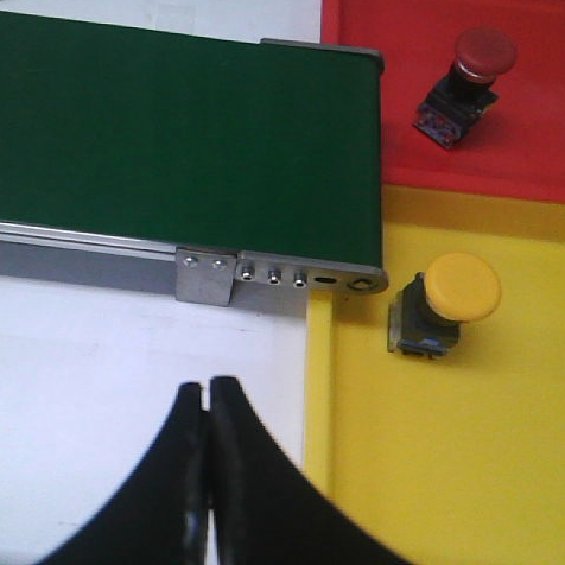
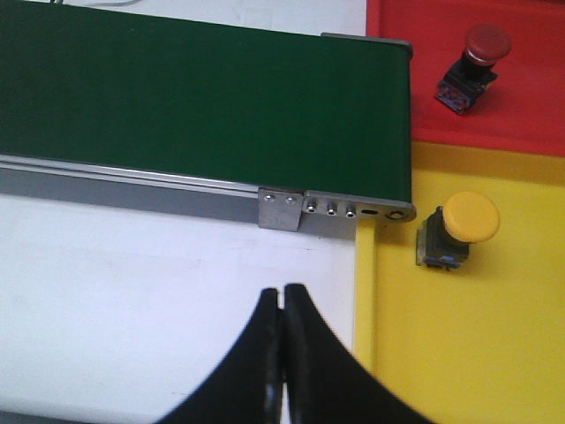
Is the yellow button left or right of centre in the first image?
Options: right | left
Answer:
right
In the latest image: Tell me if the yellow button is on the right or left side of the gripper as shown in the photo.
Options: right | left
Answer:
right
